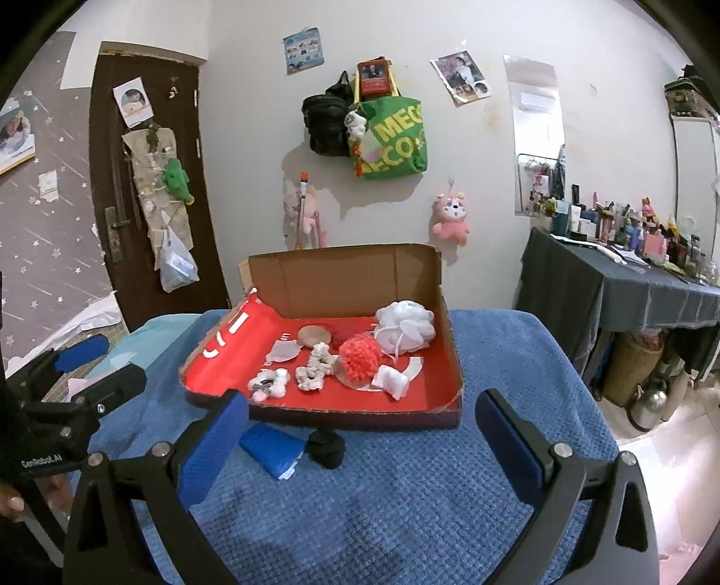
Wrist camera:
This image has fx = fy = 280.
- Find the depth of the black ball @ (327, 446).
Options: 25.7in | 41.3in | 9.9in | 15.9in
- 9.9in
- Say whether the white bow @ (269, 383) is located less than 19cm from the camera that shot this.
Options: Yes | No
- No
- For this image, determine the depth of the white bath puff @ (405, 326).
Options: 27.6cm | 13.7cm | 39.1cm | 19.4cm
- 39.1cm
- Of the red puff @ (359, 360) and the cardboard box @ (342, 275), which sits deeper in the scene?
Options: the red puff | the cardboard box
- the cardboard box
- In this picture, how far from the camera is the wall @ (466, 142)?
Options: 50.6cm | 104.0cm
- 104.0cm
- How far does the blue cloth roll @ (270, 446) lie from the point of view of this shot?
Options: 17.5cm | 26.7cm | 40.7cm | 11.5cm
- 26.7cm
